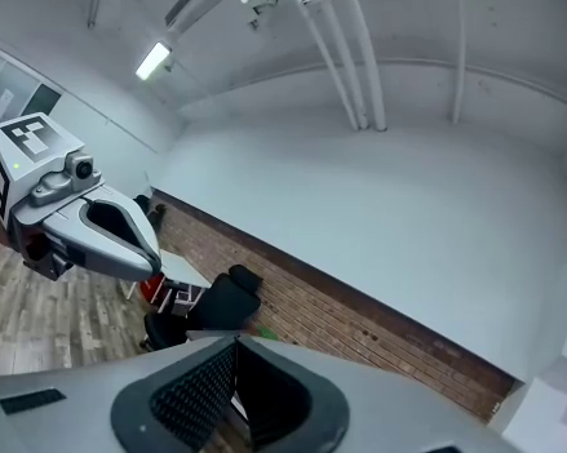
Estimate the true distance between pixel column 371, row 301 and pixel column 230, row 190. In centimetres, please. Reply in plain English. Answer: Going straight from pixel column 371, row 301 to pixel column 230, row 190 covers 173.3 centimetres.
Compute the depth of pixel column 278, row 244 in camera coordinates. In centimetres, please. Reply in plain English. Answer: The depth of pixel column 278, row 244 is 158.5 centimetres.
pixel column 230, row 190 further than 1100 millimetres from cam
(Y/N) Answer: Y
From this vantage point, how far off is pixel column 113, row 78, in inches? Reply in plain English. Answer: In this image, the depth of pixel column 113, row 78 is roughly 88.3 inches.
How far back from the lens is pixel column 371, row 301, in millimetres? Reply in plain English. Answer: From where the picture was taken, pixel column 371, row 301 is about 1255 millimetres away.
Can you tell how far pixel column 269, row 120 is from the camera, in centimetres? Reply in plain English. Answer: Relative to the camera, pixel column 269, row 120 sits at a depth of 232.8 centimetres.
